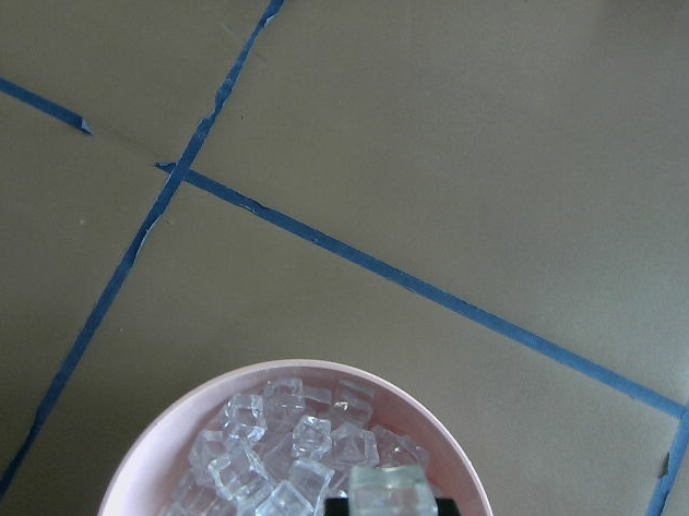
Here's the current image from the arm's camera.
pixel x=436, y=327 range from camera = 36 centimetres
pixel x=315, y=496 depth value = 28 centimetres
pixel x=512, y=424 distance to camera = 35 centimetres
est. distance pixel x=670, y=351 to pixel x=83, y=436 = 42 centimetres
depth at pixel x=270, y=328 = 36 centimetres
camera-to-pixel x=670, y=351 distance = 36 centimetres
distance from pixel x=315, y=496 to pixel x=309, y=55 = 31 centimetres
